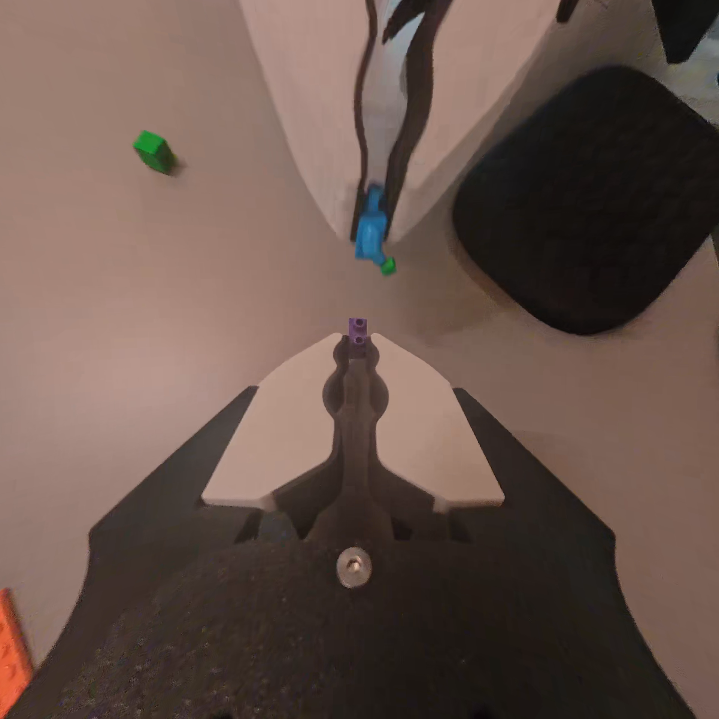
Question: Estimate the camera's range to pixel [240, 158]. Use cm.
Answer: Around 17.6 centimetres.

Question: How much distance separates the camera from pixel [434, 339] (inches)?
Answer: Approximately 6.4 inches.

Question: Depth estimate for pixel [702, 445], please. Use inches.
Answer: Roughly 6.5 inches from the viewpoint.

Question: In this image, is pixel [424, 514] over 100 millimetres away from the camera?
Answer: No

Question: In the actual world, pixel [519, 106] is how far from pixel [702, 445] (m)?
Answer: 0.234 metres or so.

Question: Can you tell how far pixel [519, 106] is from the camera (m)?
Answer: Its depth is about 0.204 metres.

